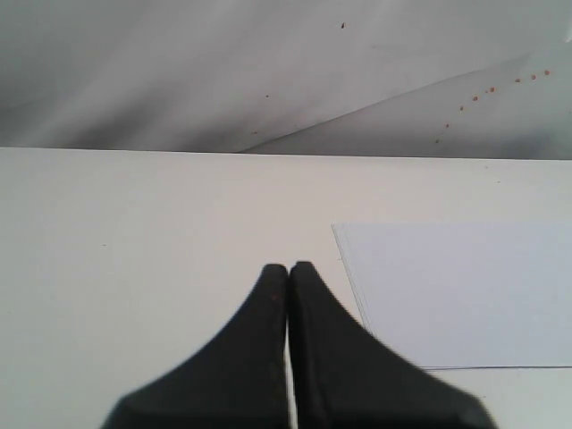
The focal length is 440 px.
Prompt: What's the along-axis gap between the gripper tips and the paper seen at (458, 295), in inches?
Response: Around 10.8 in to go.

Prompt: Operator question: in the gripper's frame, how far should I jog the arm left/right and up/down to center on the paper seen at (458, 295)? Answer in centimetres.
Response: The gripper should go 17.0 cm right and 17.5 cm down.

